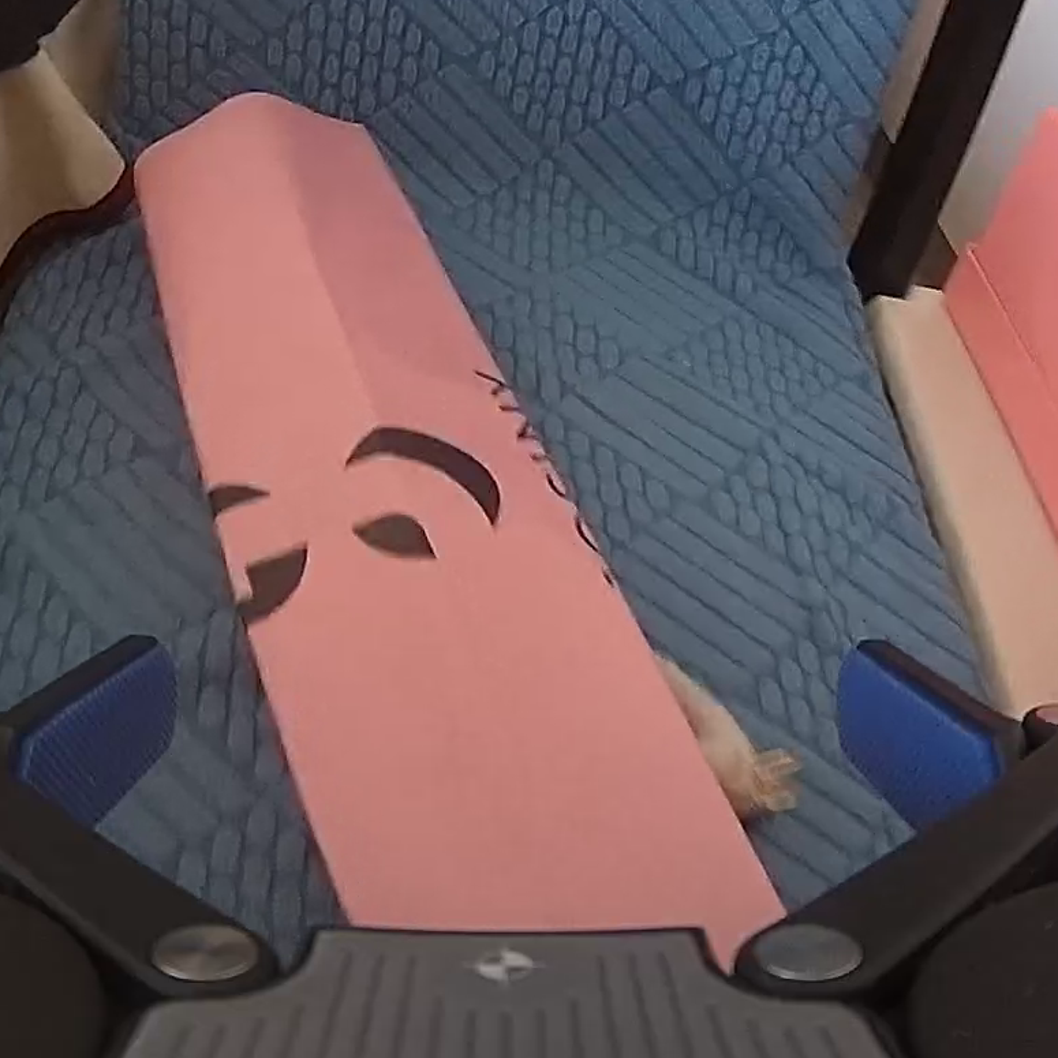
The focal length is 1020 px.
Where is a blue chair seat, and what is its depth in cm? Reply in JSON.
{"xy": [690, 402], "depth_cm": 38.4}
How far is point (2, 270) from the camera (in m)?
0.368
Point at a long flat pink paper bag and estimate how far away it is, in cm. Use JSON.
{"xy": [403, 497], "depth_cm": 27.0}
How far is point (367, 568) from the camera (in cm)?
25.7
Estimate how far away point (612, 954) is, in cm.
6.1
